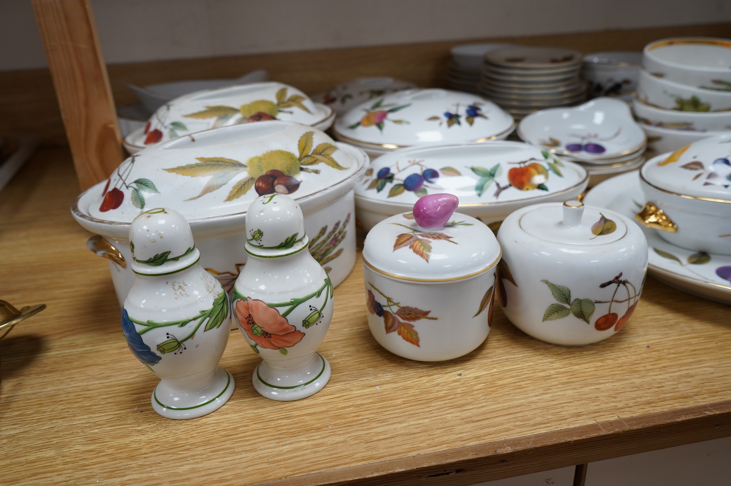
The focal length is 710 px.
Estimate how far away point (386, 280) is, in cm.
48.5
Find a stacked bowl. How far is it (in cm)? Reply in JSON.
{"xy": [589, 136], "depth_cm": 78.2}
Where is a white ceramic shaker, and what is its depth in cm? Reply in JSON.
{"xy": [176, 317], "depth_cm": 43.1}
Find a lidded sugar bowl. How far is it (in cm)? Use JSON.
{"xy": [430, 280], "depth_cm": 47.0}
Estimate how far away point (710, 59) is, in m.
0.800
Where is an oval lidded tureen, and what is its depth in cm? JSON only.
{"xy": [230, 191], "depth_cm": 51.0}
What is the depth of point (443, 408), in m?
0.470
